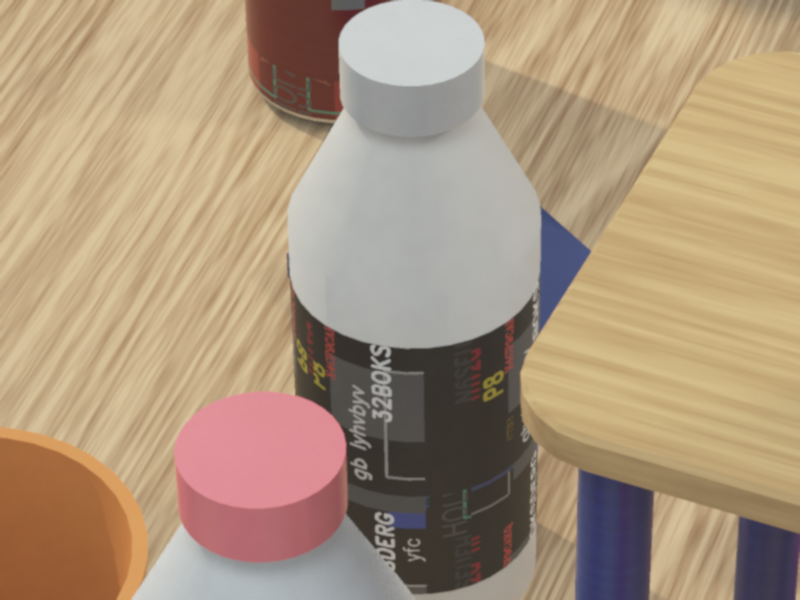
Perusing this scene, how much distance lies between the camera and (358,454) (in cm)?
76.0

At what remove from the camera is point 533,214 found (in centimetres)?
74.2

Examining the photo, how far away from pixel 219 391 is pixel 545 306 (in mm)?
84

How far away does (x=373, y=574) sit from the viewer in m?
0.627

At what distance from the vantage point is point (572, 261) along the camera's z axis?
0.883 meters

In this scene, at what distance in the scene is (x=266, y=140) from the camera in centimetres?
93.6

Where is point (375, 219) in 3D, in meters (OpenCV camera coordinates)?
(-0.005, -0.017, 0.724)

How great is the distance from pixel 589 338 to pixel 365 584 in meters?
0.073

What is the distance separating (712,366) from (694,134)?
0.062 metres

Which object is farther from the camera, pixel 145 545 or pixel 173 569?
pixel 145 545

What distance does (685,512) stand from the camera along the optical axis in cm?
82.4

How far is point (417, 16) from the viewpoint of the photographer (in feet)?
2.378

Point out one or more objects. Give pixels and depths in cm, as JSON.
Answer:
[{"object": "bottle", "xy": [422, 305], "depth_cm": 72.9}]

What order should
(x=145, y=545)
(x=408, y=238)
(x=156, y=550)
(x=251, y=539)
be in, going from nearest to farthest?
(x=251, y=539)
(x=145, y=545)
(x=408, y=238)
(x=156, y=550)

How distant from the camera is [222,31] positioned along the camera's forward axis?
0.974m

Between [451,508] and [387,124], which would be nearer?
[387,124]

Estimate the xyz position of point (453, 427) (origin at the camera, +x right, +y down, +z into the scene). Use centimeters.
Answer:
(1.2, 2.7, 75.2)

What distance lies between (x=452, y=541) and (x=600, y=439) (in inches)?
8.52
